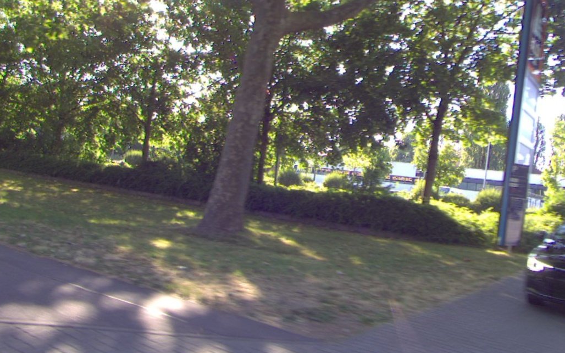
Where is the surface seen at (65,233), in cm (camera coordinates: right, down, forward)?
(-372, 95, 949)

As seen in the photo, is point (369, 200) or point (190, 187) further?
point (190, 187)

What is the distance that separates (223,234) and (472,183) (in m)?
62.7

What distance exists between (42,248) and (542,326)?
685 cm

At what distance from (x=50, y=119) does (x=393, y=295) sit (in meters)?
27.5

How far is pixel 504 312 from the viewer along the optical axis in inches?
281

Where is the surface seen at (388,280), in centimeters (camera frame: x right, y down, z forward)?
(164, 155, 824)

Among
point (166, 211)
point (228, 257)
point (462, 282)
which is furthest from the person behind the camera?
point (166, 211)

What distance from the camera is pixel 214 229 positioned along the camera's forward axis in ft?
36.2

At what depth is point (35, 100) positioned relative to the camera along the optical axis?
3441 centimetres

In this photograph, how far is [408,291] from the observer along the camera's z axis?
25.3ft

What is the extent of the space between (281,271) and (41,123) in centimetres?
2810

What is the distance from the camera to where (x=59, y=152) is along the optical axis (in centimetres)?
3149

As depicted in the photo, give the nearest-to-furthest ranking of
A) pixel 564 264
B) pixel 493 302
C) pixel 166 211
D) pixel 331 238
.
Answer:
pixel 564 264
pixel 493 302
pixel 331 238
pixel 166 211

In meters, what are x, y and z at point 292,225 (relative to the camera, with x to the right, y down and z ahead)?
(0.34, 1.48, 17.04)

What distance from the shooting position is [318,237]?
1299 centimetres

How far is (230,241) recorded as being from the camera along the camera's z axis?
1072cm

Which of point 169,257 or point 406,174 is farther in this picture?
point 406,174

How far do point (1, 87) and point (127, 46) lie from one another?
15338 millimetres

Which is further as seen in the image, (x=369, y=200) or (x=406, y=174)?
(x=406, y=174)

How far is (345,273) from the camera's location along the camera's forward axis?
853 centimetres

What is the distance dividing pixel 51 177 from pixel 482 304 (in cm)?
2354

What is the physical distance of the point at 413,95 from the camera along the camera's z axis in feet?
51.6
